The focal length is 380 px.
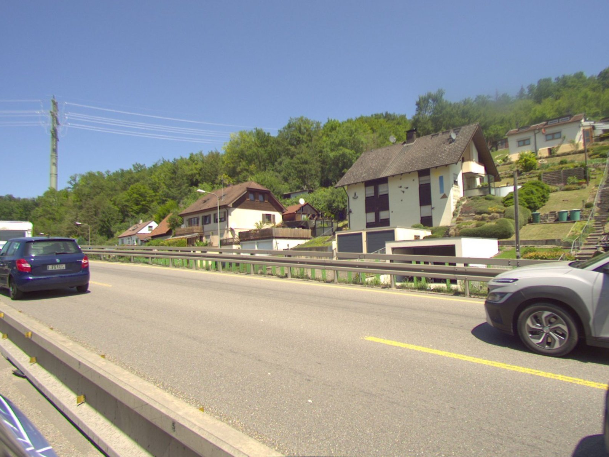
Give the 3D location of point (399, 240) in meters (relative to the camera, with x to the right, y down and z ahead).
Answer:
(7.26, 0.86, 28.89)

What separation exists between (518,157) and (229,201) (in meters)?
38.2

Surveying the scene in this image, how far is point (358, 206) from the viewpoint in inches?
1643

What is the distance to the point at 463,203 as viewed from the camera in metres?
35.0

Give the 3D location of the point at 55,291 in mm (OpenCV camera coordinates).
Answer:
(-5099, 1247, 7927)

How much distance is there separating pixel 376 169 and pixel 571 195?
62.9 ft

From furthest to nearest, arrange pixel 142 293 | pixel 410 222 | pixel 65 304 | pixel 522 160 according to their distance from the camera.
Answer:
1. pixel 522 160
2. pixel 410 222
3. pixel 142 293
4. pixel 65 304

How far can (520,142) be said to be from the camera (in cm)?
5660

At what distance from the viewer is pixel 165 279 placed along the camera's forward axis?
13292mm

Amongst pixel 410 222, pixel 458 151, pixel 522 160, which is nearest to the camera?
pixel 458 151

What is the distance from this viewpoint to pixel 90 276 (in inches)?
331

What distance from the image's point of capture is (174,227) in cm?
6023

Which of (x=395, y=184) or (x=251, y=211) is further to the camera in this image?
(x=251, y=211)

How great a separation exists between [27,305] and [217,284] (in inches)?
186

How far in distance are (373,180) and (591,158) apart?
29.6 meters

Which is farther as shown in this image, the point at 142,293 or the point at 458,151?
the point at 458,151

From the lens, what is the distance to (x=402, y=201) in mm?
37829

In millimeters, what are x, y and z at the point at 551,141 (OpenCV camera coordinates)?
(35371, -12073, 53333)

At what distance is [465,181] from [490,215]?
8.67m

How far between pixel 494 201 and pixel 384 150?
14.9 meters

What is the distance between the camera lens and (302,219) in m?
53.4

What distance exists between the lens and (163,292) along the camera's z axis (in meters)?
10.2

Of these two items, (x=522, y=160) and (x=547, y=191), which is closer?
(x=547, y=191)
